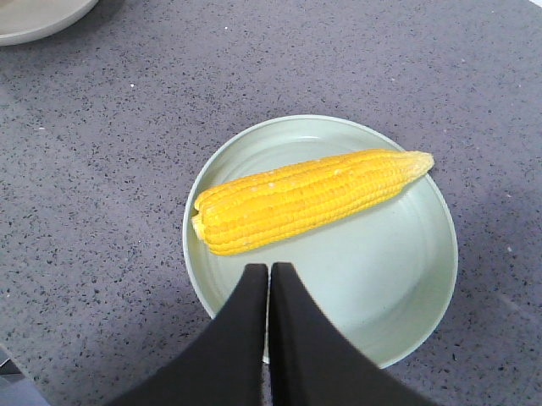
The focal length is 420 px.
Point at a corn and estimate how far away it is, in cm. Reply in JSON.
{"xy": [251, 211], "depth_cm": 27.2}
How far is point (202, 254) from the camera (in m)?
0.286
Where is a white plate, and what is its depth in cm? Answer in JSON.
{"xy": [27, 20], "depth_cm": 37.8}
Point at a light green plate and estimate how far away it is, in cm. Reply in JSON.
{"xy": [377, 268], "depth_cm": 30.3}
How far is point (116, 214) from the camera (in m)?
0.311
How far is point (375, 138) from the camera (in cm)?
33.5
